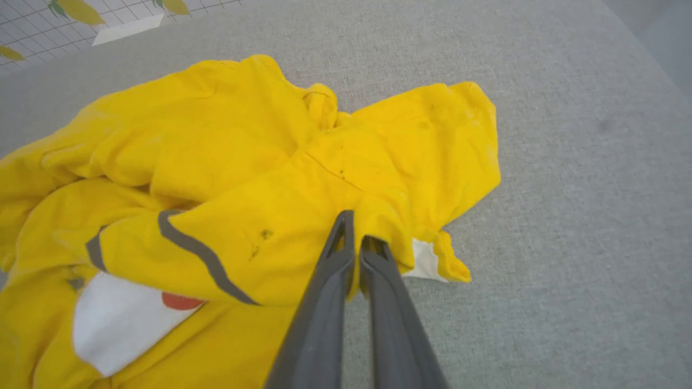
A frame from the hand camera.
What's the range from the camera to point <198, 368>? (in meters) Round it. Roughly 0.14 m
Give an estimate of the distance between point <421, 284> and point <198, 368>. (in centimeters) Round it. Roughly 13 cm
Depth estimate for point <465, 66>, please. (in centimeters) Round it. Roughly 19 cm
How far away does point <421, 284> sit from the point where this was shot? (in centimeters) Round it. Roughly 14 cm
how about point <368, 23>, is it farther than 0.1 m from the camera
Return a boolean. True
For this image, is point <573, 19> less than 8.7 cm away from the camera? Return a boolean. False
